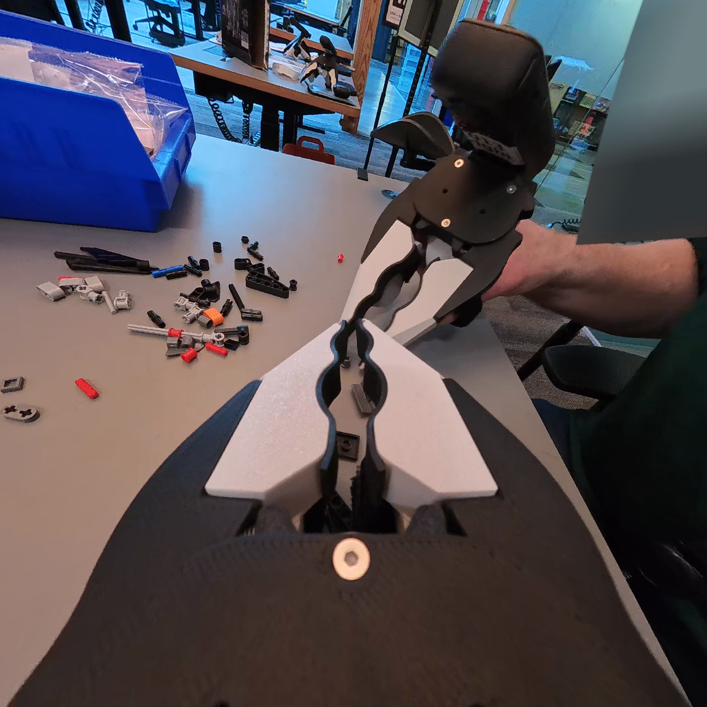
Depth estimate for pixel (x=123, y=184), please.
A) 17.4 cm B) 24.3 cm
B

Taking depth into account, what's the distance between pixel (x=460, y=484) and pixel (x=63, y=482)?
A) 10.6 cm B) 18.5 cm
B

Please compute the straight-line distance between pixel (x=368, y=55) and pixel (x=500, y=327).
A) 486.5 cm B) 204.6 cm C) 132.7 cm D) 315.5 cm
D

